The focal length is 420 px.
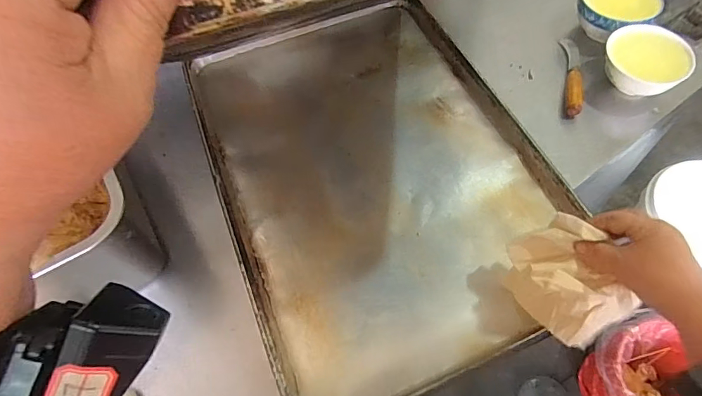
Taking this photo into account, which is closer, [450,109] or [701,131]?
[450,109]

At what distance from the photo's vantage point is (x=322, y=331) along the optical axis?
1.571ft

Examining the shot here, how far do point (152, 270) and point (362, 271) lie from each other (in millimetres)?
268

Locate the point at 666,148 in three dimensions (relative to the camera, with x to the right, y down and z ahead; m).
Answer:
(1.202, -0.188, 1.517)

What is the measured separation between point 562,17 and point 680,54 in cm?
22.9

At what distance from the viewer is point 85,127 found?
0.429 feet

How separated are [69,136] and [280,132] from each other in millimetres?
526

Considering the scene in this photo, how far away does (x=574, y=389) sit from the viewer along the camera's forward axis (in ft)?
3.688

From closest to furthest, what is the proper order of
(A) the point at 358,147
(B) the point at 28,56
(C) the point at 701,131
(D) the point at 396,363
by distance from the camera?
(B) the point at 28,56, (D) the point at 396,363, (A) the point at 358,147, (C) the point at 701,131

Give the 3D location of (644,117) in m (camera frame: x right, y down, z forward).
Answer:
(0.477, -0.130, 0.653)

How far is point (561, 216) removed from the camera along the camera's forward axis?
16.25 inches

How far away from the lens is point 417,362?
17.85 inches

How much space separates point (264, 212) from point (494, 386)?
0.956m

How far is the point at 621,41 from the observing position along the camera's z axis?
2.062ft

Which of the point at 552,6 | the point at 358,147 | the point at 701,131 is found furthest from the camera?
the point at 701,131

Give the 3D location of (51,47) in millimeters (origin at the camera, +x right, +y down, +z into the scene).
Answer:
(-78, -39, 118)

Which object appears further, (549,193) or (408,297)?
(549,193)

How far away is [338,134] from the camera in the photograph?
624 mm

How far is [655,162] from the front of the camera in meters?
1.503

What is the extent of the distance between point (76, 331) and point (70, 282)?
16.93 inches

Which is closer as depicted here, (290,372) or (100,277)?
(290,372)

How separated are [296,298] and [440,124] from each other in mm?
316

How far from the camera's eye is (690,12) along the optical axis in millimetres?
1394
